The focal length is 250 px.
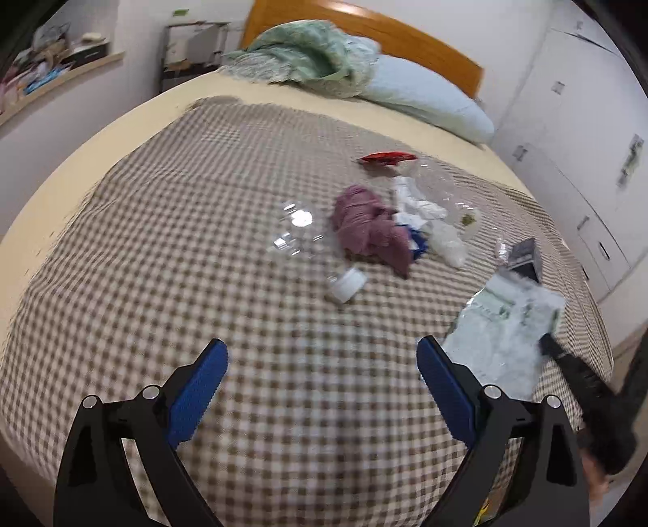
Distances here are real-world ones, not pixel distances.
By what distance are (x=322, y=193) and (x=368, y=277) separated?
139 mm

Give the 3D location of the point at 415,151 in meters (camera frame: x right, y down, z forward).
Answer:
(0.264, -0.338, 0.605)

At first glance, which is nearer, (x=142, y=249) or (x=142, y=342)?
(x=142, y=342)

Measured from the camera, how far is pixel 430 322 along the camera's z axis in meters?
0.237

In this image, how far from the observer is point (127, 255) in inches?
7.49

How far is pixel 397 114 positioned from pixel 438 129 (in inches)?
9.68

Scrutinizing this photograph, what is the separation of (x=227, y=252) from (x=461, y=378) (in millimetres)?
213

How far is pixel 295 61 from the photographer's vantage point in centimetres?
66.6

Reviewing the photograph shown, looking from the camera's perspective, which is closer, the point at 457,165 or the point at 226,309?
the point at 226,309

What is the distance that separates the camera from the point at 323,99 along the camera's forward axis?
0.733 meters

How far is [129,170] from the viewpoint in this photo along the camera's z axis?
25.1 centimetres

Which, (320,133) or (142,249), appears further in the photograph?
(320,133)

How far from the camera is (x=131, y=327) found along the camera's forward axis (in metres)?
0.154

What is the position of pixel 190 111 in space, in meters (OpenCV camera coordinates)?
(-0.223, -0.275, 0.320)

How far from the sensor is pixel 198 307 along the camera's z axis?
0.186 metres

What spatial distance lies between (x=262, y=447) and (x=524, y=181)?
2.150m

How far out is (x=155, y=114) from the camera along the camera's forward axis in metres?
0.394
